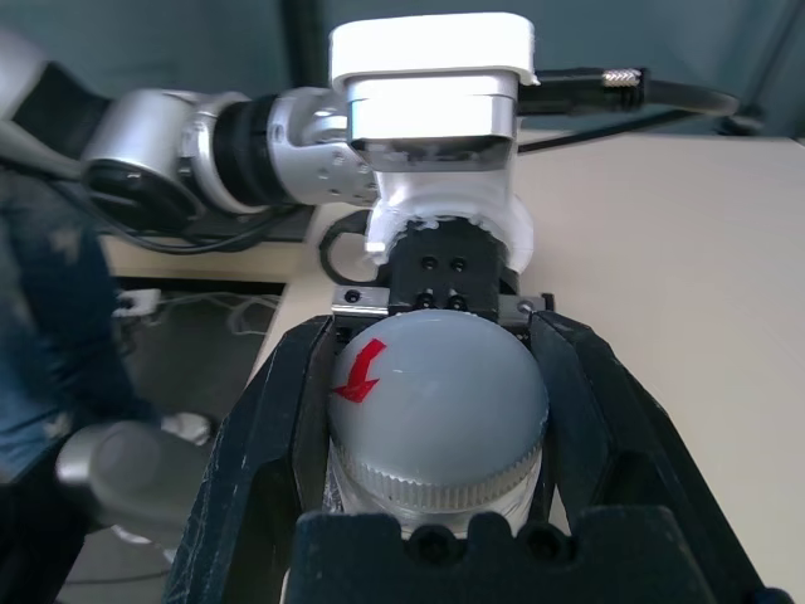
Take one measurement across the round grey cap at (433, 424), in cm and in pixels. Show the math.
True span ≈ 4.6 cm
Edge pixels: (330, 424), (546, 424)
Span in pixels = 546 − 330 = 216 px
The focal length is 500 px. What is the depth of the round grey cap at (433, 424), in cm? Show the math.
Depth = focal length × true span ÷ span in pixels = 500 × 4.6 ÷ 216 = 10.6 cm
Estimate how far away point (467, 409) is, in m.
0.103
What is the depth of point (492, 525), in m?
0.061
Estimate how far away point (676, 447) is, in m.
0.078
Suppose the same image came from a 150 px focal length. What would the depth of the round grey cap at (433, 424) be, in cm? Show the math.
Depth = focal length × true span ÷ span in pixels = 150 × 4.6 ÷ 216 = 3.2 cm
